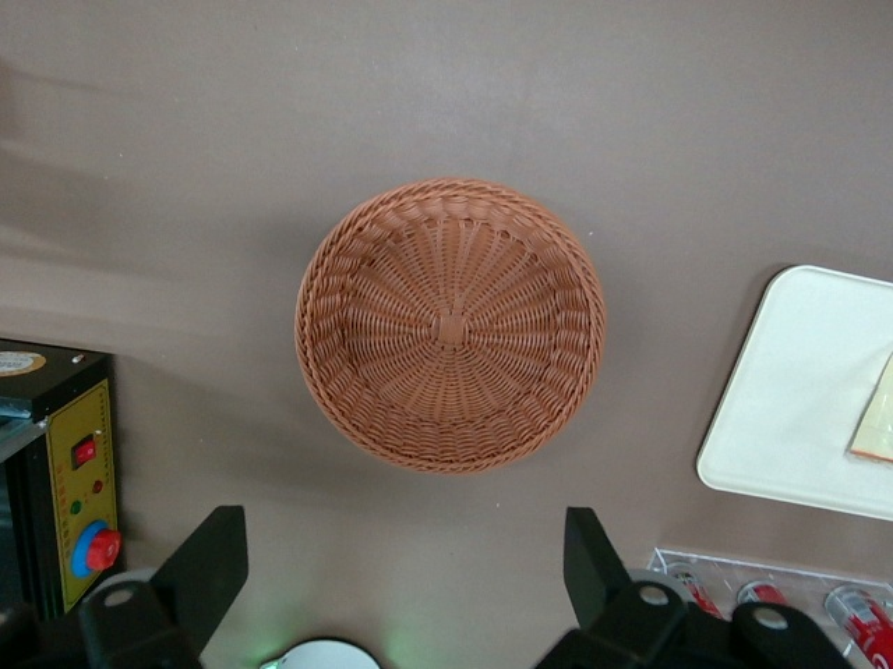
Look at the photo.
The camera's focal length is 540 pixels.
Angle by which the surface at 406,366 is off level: 5 deg
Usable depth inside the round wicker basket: 1.8 inches
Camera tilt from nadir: 18 deg
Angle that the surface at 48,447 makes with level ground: 86 deg
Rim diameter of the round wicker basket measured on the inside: 10.8 inches
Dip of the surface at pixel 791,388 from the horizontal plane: 0 deg
